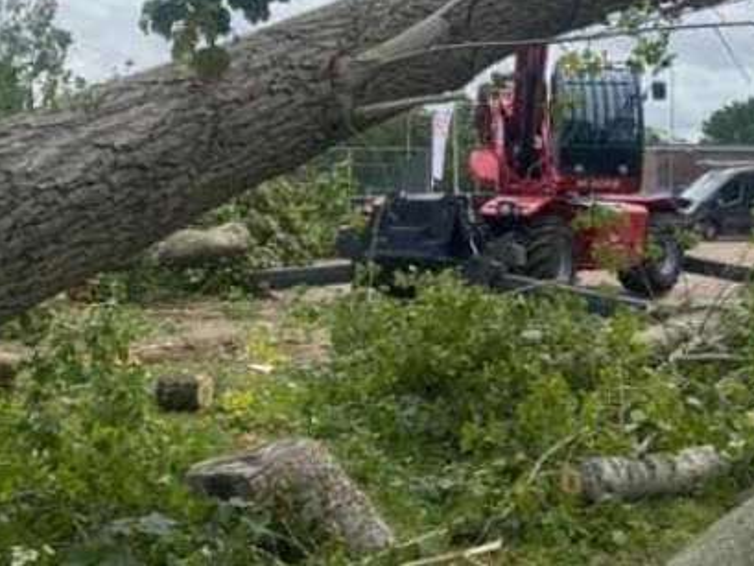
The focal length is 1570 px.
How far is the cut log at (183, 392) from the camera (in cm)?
657.8
